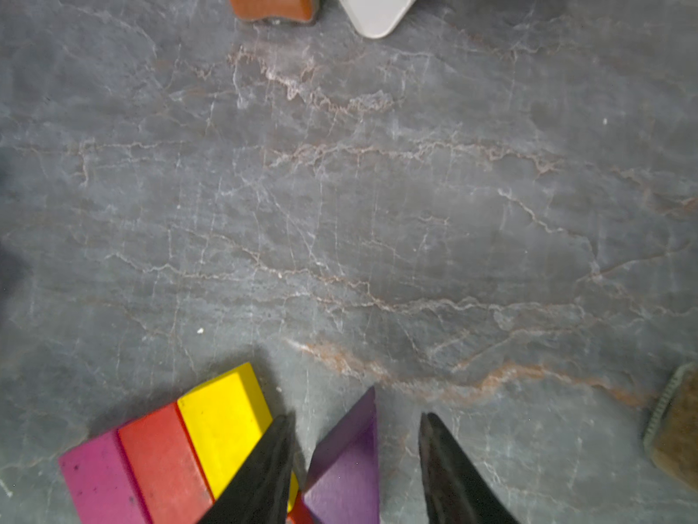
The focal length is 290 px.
Order the purple wedge at pixel (347,468) and point (299,237) by distance to the camera: which is closest?
Answer:
the purple wedge at pixel (347,468)
Range to point (604,70)?
Answer:
0.136 m
From the camera, how far is point (550,446)?
Answer:
0.135 m
Can you tell how far the yellow block at pixel (222,427) is from the camera?
Answer:
0.130 m
Looking at this photo, what's the depth of point (503,67)?
Answer:
0.139 m
